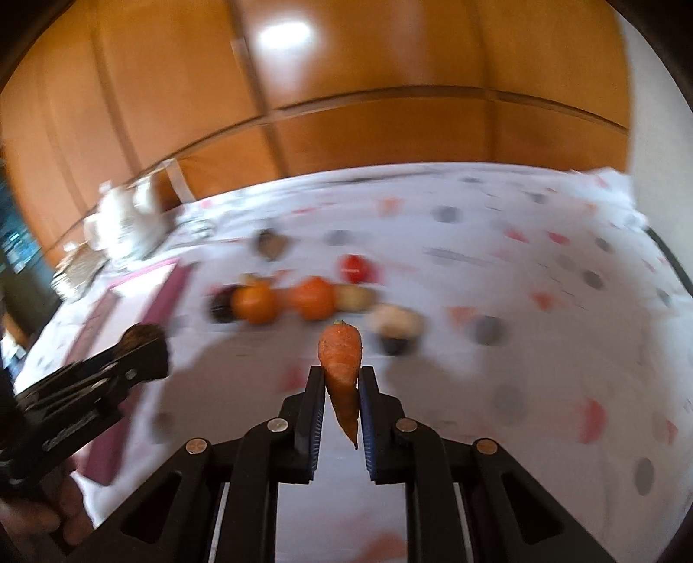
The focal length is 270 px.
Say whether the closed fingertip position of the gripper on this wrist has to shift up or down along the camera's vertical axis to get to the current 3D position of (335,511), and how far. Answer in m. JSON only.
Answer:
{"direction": "down", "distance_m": 0.081}

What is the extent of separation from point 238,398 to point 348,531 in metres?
0.125

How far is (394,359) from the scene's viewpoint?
18.8 cm

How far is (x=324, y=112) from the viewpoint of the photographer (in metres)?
0.362

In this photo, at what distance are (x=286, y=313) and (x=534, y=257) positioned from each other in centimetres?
26.6

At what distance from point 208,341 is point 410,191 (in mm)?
334

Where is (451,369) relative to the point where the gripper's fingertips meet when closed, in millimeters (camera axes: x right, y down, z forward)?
(75, 10, 42)

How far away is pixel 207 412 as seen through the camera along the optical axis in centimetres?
17.6

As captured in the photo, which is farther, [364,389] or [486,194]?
[486,194]

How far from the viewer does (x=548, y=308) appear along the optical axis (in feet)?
0.599

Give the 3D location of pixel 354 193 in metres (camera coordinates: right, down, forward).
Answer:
(0.021, -0.168, 0.390)

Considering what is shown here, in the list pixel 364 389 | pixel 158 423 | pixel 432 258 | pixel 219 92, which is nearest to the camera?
pixel 364 389

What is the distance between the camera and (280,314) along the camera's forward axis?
241mm

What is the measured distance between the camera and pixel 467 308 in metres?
0.205

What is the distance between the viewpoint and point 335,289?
217 mm

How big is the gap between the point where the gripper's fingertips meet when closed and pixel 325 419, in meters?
0.054

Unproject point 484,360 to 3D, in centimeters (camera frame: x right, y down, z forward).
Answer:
(10.3, 4.1, 16.9)

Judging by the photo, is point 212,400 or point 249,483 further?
point 212,400

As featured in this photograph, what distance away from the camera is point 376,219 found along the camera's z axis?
316mm

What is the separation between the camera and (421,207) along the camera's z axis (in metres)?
0.300

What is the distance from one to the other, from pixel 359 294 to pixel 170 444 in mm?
199

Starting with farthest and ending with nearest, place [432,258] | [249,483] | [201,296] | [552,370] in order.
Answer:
[201,296] → [432,258] → [552,370] → [249,483]

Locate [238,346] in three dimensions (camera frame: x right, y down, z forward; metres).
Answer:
(-0.091, 0.039, 0.222)

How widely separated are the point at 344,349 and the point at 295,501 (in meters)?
0.100

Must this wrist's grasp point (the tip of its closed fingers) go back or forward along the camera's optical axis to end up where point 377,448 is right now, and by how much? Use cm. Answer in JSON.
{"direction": "back", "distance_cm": 5.9}

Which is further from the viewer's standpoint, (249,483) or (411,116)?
(411,116)
